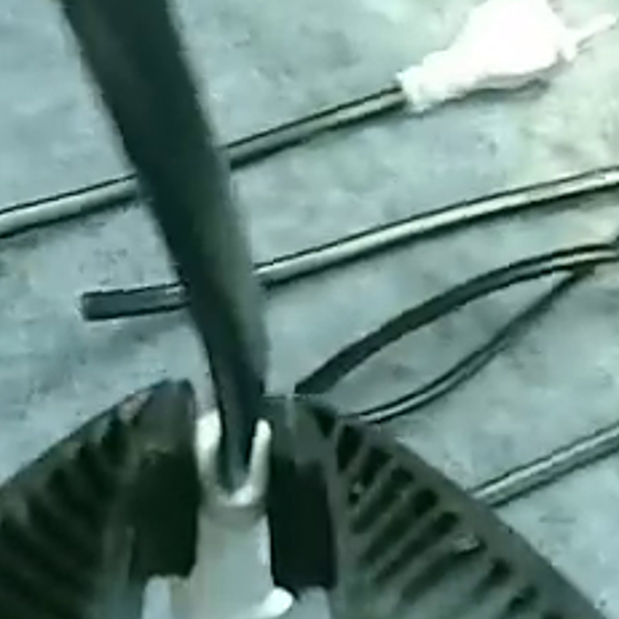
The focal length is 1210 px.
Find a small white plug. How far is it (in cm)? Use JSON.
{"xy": [513, 44], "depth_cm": 26.6}
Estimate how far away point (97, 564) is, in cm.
9.9
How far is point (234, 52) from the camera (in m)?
0.260
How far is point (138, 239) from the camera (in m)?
0.241
